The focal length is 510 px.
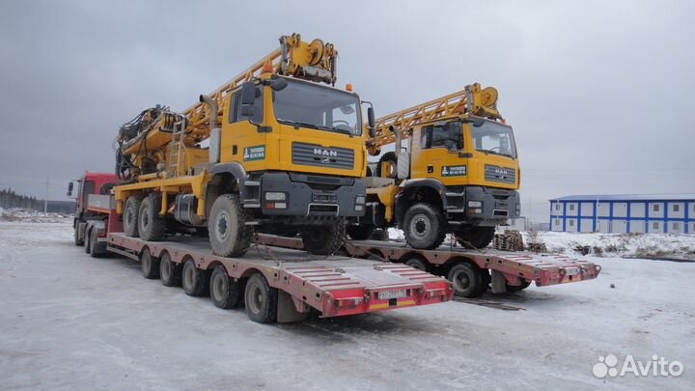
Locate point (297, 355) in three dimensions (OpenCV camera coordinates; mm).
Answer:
(-544, 1753, 5570)

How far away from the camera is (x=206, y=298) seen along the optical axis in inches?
349

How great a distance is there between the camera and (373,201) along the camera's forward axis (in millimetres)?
12461

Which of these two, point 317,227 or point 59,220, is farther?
point 59,220

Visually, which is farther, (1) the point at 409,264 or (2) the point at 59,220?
(2) the point at 59,220

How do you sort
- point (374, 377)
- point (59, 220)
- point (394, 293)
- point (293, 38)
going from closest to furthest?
point (374, 377), point (394, 293), point (293, 38), point (59, 220)

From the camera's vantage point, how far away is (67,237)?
24.0 meters

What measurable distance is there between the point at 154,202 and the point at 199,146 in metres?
1.64

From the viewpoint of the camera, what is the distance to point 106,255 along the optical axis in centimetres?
1559

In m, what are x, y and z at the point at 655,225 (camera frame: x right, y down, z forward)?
(26.61, 2.58, 43.94)

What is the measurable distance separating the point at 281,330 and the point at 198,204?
11.1ft

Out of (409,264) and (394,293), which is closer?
(394,293)

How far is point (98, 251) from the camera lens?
14.9 metres

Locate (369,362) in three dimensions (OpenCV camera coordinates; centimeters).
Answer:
(23, 177, 541)

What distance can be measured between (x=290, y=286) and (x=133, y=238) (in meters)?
7.22

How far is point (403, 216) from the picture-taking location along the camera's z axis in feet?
38.4

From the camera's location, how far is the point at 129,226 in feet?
41.7

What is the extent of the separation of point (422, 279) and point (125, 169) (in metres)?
10.6

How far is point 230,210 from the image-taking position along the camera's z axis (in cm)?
806

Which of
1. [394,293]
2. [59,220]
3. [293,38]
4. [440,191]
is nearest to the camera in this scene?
[394,293]

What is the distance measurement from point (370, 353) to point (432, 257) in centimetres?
479

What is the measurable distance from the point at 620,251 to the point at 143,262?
19.3 meters

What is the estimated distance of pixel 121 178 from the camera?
14.6 meters
